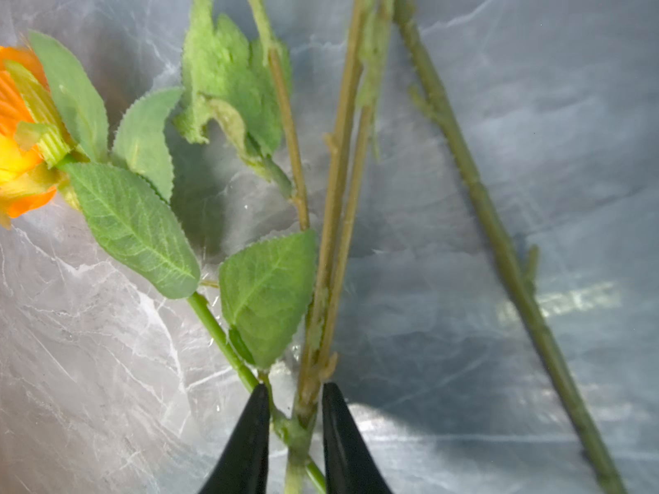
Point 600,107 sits 7.0 cm from the camera.
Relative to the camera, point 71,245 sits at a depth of 15.2 cm.
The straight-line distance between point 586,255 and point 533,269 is 1.0 cm.
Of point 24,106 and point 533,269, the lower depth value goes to point 533,269.
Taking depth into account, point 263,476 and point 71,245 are 16.8 cm apart.
